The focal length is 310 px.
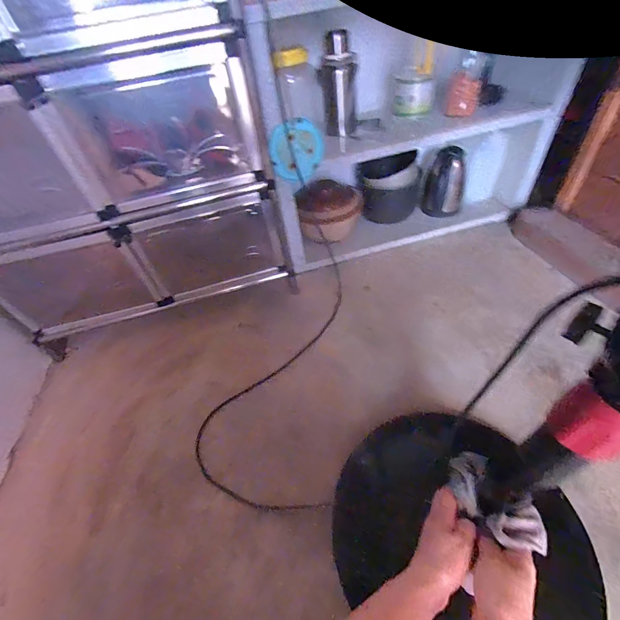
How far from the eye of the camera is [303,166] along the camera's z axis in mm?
812

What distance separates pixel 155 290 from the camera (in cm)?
88.4

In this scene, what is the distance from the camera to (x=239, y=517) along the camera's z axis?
0.62 meters

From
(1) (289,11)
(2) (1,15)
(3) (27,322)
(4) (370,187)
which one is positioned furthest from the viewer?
(4) (370,187)

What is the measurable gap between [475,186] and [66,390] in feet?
4.71

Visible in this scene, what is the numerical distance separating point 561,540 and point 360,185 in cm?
100.7

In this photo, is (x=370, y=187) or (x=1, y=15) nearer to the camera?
(x=1, y=15)

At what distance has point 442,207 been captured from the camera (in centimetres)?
112.6

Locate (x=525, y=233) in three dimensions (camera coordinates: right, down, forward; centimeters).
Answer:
(70.8, -25.3, 102.5)

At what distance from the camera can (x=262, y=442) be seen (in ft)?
2.33

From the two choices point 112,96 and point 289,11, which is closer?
point 112,96

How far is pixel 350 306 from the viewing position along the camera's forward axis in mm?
957

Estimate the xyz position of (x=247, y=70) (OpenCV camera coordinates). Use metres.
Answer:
(-0.123, -0.469, 0.612)

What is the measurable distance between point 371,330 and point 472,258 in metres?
0.43

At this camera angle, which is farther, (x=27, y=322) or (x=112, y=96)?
(x=27, y=322)

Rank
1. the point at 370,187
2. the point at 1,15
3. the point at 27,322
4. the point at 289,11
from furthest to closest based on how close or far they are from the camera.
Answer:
1. the point at 370,187
2. the point at 27,322
3. the point at 289,11
4. the point at 1,15

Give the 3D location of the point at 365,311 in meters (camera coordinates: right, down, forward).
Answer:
(0.169, 0.004, 0.952)

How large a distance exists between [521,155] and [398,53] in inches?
20.81

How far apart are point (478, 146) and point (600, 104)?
29.9cm

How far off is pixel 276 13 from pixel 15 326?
100.4cm

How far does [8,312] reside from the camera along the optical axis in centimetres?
79.5

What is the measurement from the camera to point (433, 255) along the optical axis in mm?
1067

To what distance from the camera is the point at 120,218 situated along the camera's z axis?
72.3 centimetres
